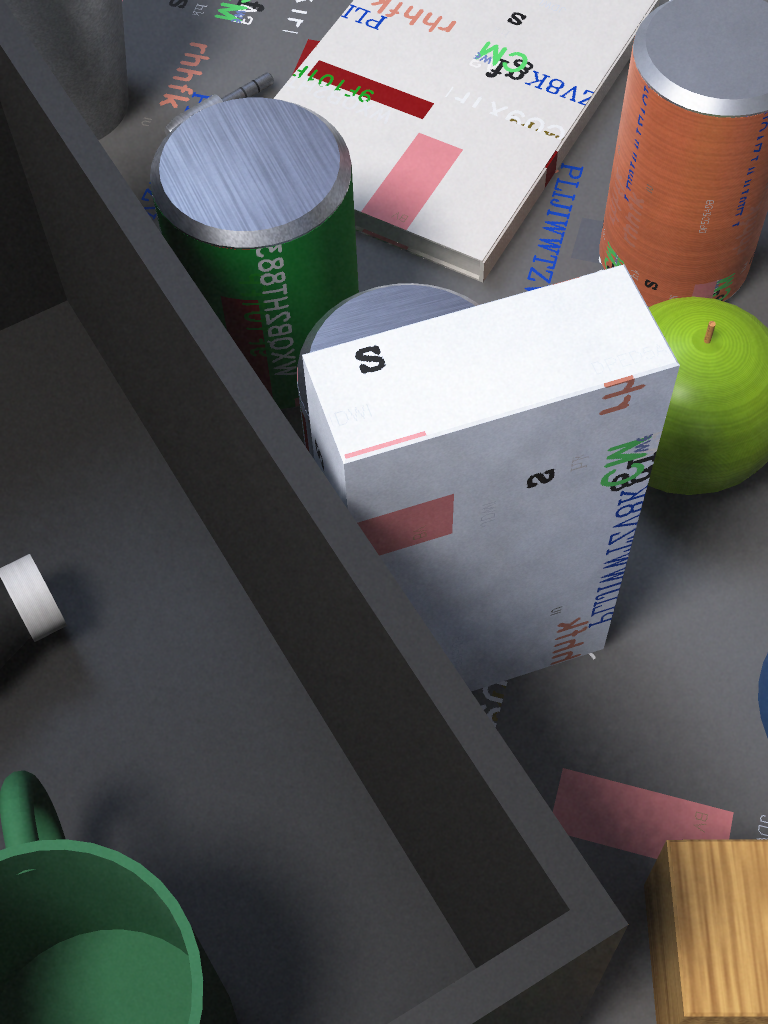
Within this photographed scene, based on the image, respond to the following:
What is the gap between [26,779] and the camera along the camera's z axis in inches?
17.07

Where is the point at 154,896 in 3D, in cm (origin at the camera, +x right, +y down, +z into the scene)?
(-6.6, 11.1, 40.8)

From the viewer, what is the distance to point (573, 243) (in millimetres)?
636

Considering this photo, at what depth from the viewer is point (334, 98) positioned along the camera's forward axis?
26.21 inches

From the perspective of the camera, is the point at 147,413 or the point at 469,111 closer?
the point at 147,413

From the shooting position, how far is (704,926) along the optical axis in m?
0.430

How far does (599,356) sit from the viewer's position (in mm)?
380

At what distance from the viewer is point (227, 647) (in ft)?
1.758

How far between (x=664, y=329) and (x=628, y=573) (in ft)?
0.314

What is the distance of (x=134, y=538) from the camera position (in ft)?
1.839

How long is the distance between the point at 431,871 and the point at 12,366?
287 mm

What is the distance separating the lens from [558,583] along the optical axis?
18.57 inches

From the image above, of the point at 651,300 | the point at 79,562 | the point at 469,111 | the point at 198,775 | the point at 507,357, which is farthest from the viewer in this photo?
the point at 469,111

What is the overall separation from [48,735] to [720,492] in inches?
10.94

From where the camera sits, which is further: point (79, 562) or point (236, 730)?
point (79, 562)

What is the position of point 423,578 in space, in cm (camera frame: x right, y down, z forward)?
(1.2, 2.0, 43.6)

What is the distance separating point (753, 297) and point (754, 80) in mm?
124

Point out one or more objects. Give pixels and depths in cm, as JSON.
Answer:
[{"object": "mug", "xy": [91, 930], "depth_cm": 47.8}, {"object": "can", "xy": [261, 224], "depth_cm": 50.1}]
